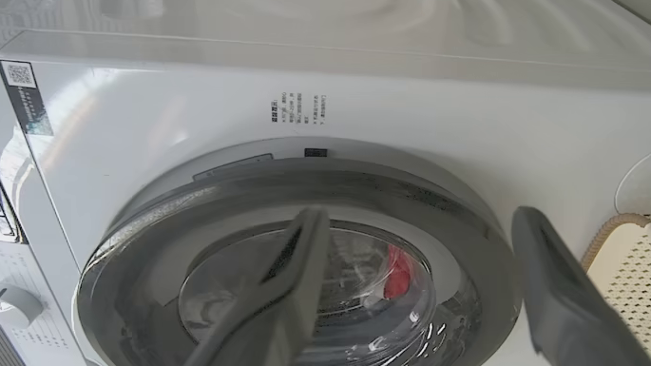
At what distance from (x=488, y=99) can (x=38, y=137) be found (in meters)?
0.390

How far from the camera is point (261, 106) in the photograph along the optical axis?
0.412m

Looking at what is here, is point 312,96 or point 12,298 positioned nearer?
point 312,96

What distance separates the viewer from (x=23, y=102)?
0.414m

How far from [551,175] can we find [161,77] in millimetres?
378

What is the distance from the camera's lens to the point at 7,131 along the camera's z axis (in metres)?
0.433

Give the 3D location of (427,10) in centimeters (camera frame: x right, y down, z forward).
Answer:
(12.2, -20.8, 55.0)

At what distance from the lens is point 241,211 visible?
43.1 cm

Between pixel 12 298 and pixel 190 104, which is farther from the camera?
pixel 12 298

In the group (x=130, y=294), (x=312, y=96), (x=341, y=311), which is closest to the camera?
(x=312, y=96)

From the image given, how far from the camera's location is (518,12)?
57.3 centimetres

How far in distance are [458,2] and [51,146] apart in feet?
1.569

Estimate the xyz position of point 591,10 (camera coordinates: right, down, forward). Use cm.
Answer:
(37.9, -24.8, 61.1)

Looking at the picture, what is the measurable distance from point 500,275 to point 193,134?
0.337 meters

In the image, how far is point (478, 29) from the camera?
50.5 centimetres

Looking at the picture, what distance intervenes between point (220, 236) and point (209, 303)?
13.0cm

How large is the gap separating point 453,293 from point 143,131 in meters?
0.376

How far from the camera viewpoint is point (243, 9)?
1.640 ft

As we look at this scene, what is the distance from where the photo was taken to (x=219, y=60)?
0.400 metres

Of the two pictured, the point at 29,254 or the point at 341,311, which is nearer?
the point at 29,254

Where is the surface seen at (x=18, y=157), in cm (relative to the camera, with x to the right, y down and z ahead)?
(-26.4, -2.2, 44.8)

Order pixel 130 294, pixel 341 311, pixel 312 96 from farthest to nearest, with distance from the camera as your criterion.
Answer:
pixel 341 311 > pixel 130 294 > pixel 312 96

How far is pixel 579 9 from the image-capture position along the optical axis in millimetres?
614
